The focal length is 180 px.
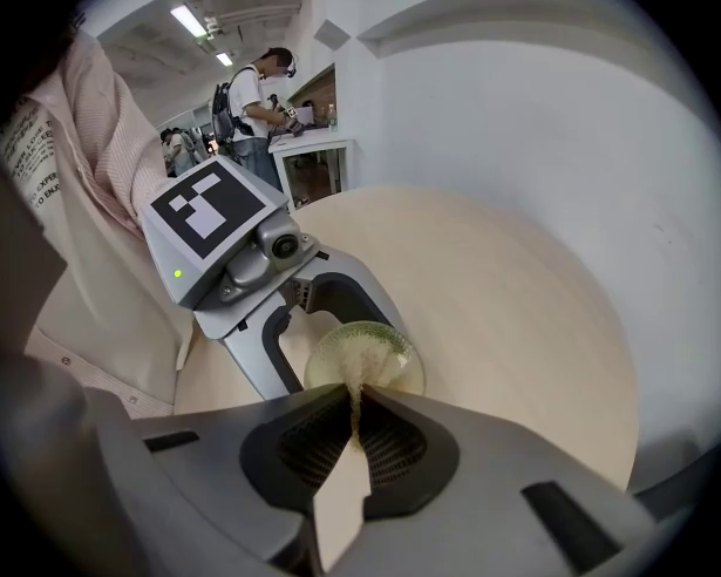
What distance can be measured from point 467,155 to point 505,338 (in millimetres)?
728

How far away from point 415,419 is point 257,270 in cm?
12.0

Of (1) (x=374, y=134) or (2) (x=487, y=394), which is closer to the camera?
(2) (x=487, y=394)

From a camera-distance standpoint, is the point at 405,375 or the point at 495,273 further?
the point at 495,273

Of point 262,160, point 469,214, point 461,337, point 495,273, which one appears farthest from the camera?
point 262,160

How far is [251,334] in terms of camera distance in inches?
4.01

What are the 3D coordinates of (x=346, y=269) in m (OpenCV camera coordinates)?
(-0.012, -0.016, 0.145)

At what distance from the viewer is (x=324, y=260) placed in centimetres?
14.0

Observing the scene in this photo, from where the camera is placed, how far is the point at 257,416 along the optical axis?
0.199ft

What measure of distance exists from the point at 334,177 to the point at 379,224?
1655mm

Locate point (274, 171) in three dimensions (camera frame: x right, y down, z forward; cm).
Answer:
(-60.3, -83.0, 105.7)

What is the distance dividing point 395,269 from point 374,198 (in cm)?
26.0

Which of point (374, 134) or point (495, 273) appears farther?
point (374, 134)

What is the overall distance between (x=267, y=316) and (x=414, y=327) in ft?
0.596

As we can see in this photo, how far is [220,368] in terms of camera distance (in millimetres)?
193

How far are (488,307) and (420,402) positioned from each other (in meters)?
0.247

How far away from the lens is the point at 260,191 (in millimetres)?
104

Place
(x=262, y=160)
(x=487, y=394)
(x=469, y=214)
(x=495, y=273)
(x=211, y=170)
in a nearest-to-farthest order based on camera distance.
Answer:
(x=211, y=170) < (x=487, y=394) < (x=495, y=273) < (x=469, y=214) < (x=262, y=160)

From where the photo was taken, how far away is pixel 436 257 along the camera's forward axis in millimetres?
311

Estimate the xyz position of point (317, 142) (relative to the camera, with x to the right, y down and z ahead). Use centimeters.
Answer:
(-26.4, -89.9, 89.8)

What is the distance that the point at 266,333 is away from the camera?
0.107 metres

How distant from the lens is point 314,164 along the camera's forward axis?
258.7cm

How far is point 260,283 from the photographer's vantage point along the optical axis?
0.354 feet
